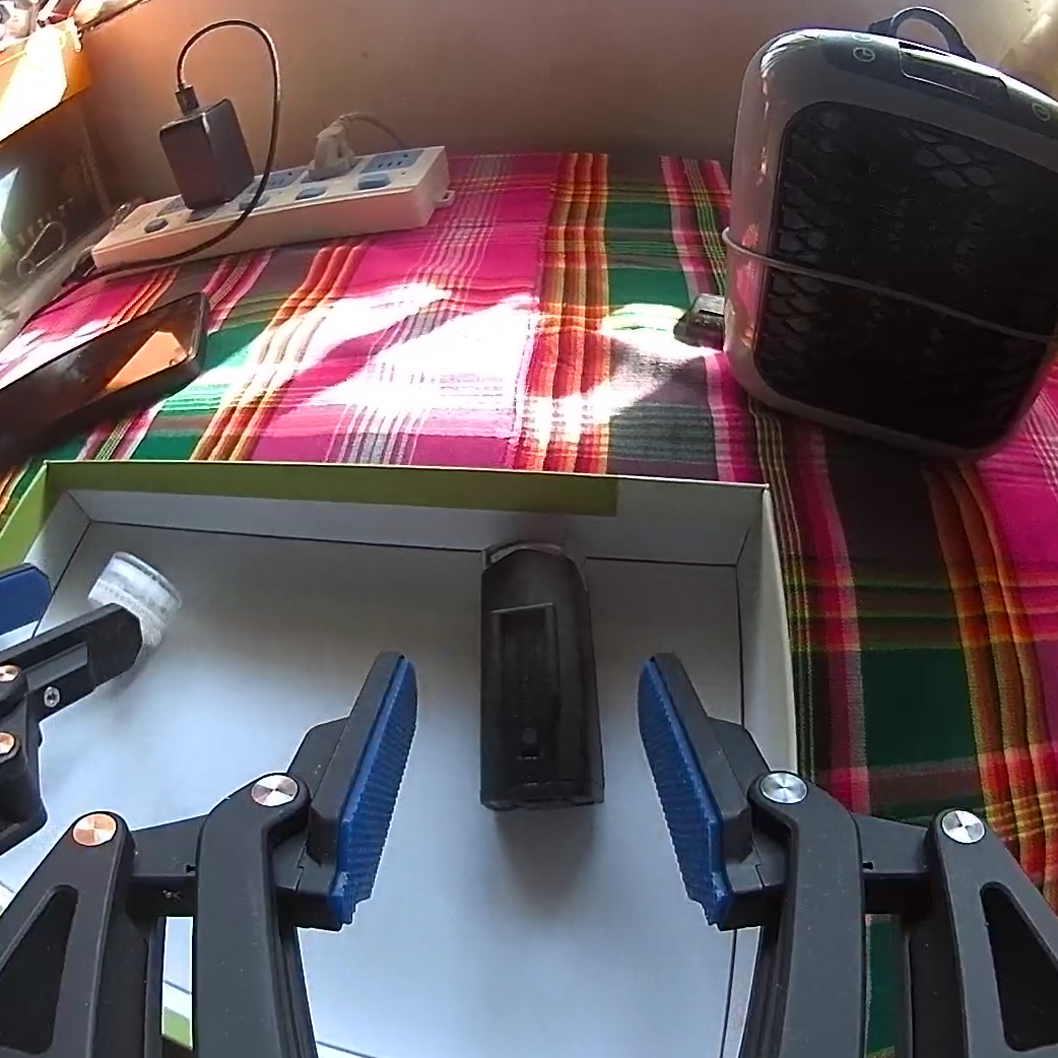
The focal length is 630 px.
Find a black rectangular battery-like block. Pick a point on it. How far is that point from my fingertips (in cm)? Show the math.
Where the fingertips would meet: at (527, 685), depth ≈ 12.9 cm
Black rectangular battery-like block: at (539, 695), depth ≈ 13.3 cm
Ahead = object depth − fingertip depth = 13.3 − 12.9 = 0.4 cm
Right of the fingertips ≈ 0.3 cm
Down from the fingertips ≈ 0.3 cm
Straight-line distance = √(ahead² + right² + down²) = √(0.4² + 0.3² + 0.3²) = 0.6 cm
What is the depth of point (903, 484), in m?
0.186
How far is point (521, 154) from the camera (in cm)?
38.8
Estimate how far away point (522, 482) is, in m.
0.156
